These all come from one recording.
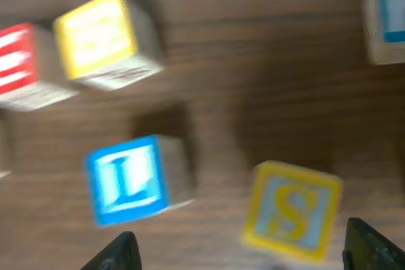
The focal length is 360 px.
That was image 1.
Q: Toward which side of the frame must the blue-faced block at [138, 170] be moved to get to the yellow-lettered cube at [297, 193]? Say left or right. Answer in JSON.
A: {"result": "right"}
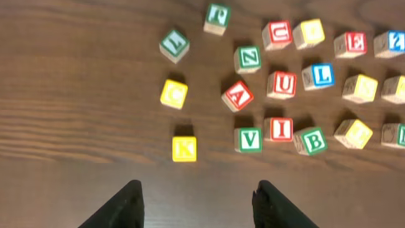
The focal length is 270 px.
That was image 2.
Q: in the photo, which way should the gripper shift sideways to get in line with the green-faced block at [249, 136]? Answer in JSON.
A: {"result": "right"}
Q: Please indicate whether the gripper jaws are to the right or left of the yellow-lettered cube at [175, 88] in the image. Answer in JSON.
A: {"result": "right"}
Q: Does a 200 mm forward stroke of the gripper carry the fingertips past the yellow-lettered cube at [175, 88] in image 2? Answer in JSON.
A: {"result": false}
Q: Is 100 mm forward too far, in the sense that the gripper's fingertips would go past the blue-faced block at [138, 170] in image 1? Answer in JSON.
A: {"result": true}
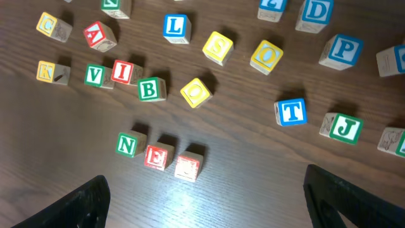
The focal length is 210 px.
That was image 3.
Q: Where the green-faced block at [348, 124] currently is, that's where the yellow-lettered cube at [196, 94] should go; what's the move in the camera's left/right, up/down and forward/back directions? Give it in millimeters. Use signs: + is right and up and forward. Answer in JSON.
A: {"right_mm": 175, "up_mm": -38, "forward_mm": -34}
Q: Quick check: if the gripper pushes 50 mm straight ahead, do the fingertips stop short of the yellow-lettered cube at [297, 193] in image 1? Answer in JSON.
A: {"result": false}
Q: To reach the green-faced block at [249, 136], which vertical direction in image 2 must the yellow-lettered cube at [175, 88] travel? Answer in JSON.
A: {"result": "down"}
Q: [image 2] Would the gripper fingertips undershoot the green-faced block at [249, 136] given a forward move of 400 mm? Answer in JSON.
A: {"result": false}
